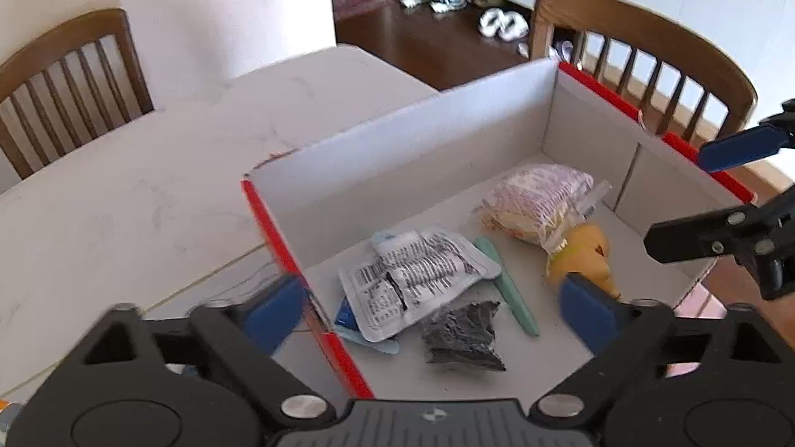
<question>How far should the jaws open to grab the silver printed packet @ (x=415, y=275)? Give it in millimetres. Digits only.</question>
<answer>61</answer>
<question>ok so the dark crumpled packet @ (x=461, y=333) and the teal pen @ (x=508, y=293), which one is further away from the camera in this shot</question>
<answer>teal pen</answer>
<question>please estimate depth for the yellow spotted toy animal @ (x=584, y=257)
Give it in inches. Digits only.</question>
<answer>11</answer>
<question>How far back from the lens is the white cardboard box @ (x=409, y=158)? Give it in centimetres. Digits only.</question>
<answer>33</answer>
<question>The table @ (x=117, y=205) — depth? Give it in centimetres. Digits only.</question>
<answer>37</answer>
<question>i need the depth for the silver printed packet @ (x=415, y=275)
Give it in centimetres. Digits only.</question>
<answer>29</answer>
